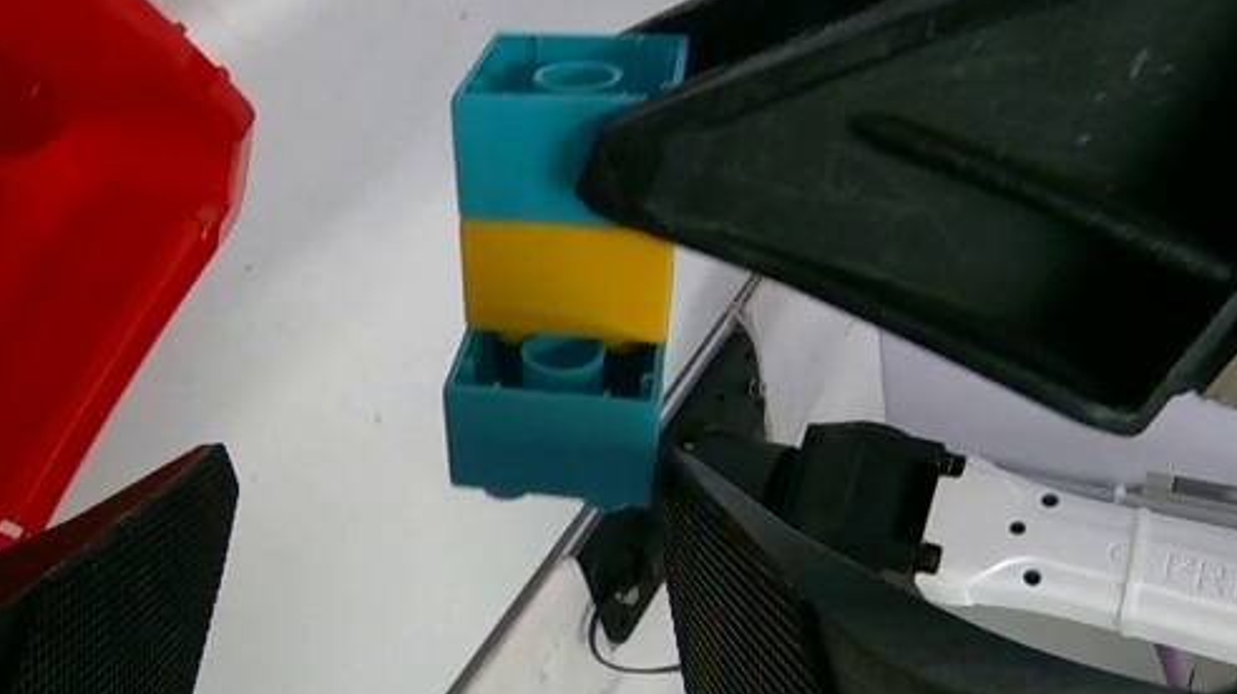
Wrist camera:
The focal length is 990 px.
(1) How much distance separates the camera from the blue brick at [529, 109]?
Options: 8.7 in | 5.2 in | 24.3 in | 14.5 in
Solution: 5.2 in
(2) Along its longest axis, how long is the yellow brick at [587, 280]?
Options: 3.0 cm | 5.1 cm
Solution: 3.0 cm
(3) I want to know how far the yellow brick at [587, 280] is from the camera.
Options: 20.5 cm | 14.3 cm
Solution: 14.3 cm
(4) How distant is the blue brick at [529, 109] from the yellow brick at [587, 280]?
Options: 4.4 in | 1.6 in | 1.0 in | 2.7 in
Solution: 1.0 in
